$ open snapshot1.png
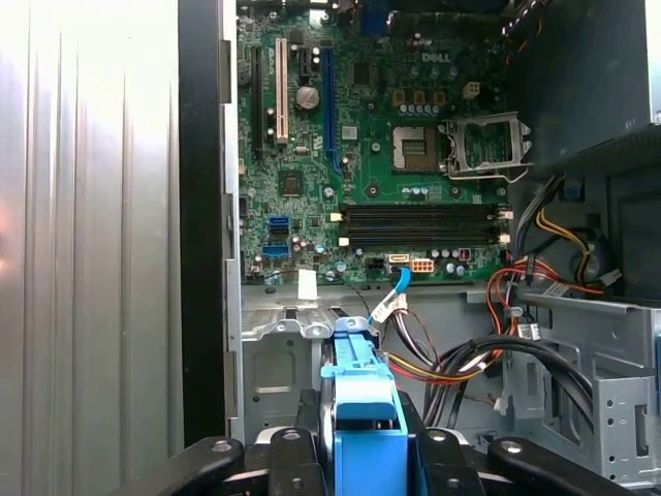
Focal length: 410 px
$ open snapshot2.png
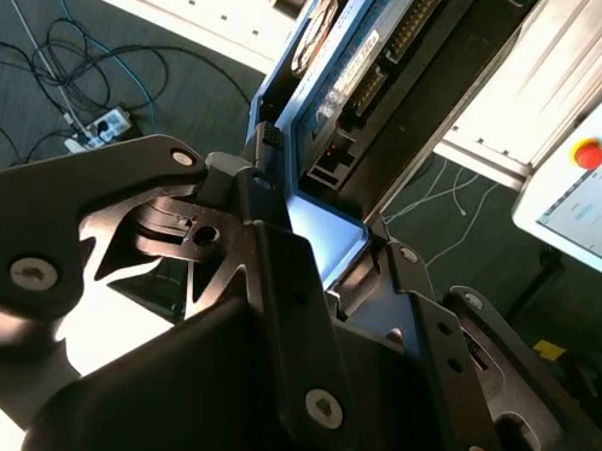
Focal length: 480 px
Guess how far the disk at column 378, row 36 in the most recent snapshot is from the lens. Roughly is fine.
about 5 inches
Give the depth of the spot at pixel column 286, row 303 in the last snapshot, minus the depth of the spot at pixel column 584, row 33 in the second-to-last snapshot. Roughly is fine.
-8 inches
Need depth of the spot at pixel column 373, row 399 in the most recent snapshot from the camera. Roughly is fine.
about 3 inches
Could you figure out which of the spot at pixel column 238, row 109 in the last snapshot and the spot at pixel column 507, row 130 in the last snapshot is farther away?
the spot at pixel column 238, row 109 in the last snapshot
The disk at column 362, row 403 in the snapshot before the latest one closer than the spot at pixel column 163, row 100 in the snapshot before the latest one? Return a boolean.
true
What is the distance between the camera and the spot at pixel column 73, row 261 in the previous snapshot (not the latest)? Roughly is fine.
about 14 inches
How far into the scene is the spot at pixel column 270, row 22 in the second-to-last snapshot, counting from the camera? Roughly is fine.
about 14 inches
